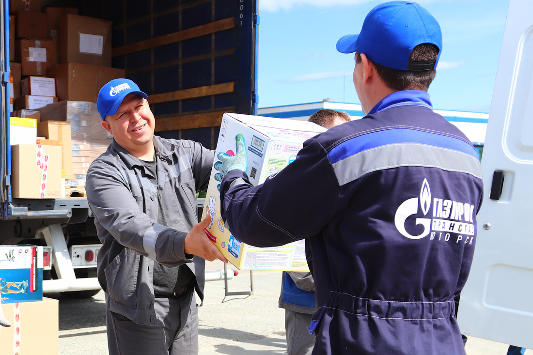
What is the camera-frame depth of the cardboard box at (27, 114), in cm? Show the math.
Edges: (10, 112), (40, 114)
Real size parallel to the image plane: about 32.9 cm
Size in the image = sqrt((40 - 10)^2 + (114 - 112)^2) = 30 px
Focal length: about 530 px
Depth = focal length * real size / size in the image = 530 * 32.9 / 30 = 581.2 cm
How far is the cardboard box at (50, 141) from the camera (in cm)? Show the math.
Edges: (36, 140), (61, 143)
Real size parallel to the image plane: about 22.4 cm
Size in the image = sqrt((61 - 36)^2 + (143 - 140)^2) = 25 px
Depth = focal length * real size / size in the image = 530 * 22.4 / 25 = 474.9 cm
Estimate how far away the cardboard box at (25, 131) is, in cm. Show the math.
Edges: (22, 117), (22, 144)
Real size parallel to the image plane: about 22.5 cm
Size in the image = 144 - 117 = 27 px
Depth = focal length * real size / size in the image = 530 * 22.5 / 27 = 441.7 cm
